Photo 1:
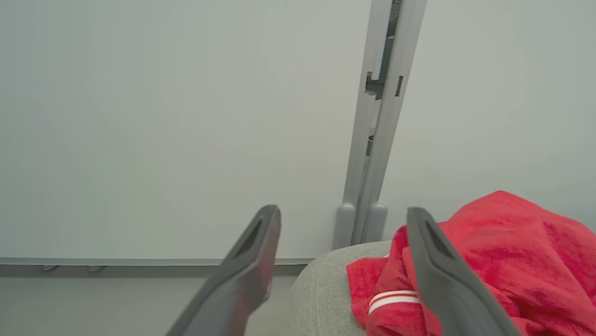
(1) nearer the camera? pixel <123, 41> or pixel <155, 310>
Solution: Pixel <123, 41>.
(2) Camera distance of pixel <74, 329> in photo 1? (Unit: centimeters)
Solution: 66.1 centimetres from the camera.
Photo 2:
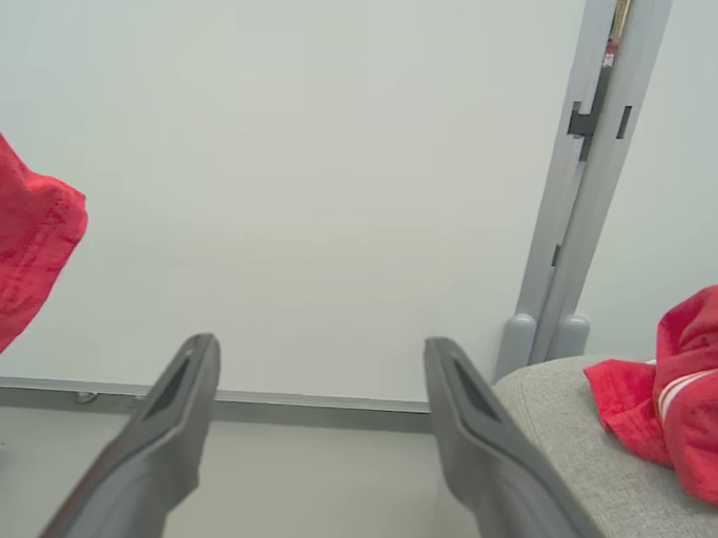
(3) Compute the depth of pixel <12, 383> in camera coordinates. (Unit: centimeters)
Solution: I'd estimate 76.5 centimetres.
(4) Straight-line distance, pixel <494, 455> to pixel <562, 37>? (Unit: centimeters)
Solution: Close to 61.5 centimetres.
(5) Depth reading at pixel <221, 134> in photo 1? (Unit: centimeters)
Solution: Maybe 59.9 centimetres.
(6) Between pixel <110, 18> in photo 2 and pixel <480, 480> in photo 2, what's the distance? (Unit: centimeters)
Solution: Somewhere around 64.2 centimetres.
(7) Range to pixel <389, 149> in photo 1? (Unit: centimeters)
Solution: The camera is 61.0 centimetres from pixel <389, 149> in photo 1.
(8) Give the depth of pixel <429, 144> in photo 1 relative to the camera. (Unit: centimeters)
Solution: Roughly 61.0 centimetres from the viewpoint.
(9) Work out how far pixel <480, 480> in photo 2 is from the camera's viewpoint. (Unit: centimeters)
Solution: About 8.4 centimetres.
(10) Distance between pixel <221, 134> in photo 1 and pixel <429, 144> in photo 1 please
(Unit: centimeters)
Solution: Looks like 38.4 centimetres.
